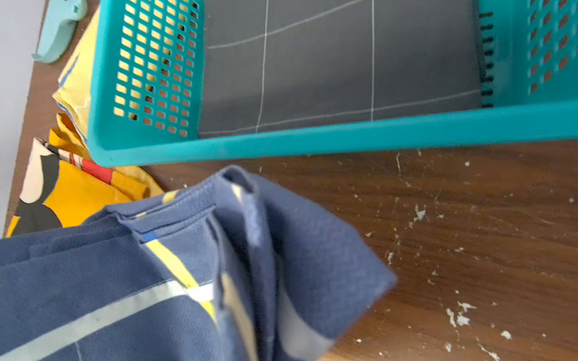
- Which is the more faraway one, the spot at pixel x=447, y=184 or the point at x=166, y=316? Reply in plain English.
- My answer is the spot at pixel x=447, y=184.
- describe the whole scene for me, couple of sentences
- A teal plastic basket with perforated sides sits on a dark brown wood-look surface, with a dark grey piece marked by thin pale lines inside it. A bunched blue cloth with white and yellow stripes is in the foreground, and yellow patterned fabric lies to the left. Small white flecks are scattered on the surface at the lower right.
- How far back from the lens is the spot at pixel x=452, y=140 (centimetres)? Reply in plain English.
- 15.2 centimeters.
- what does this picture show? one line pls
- A bunched blue striped cloth in front of a teal plastic basket on a brown wood-look surface, with yellow patterned fabric off to the left.
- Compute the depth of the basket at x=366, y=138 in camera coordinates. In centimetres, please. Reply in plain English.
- About 16.5 centimeters from the camera.
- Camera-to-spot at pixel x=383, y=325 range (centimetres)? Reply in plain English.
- Somewhere near 24.0 centimeters.
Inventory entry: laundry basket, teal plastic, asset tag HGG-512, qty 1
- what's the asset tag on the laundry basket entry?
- The asset tag is HGG-512.
